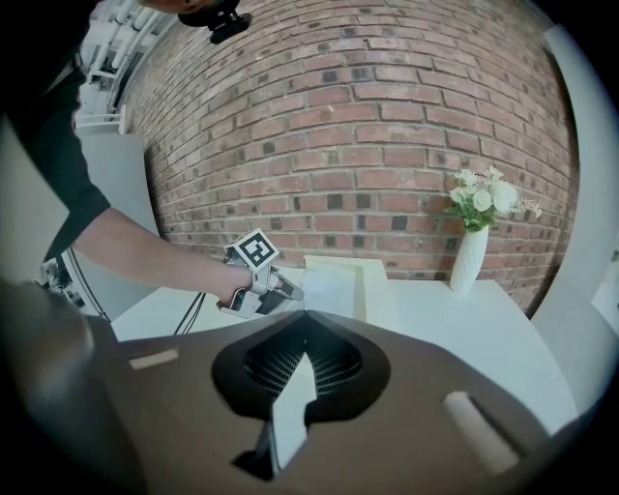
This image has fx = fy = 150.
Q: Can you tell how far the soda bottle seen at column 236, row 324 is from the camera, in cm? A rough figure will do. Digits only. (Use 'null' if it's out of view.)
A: null
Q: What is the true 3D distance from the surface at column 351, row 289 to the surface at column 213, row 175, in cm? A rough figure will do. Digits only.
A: 62
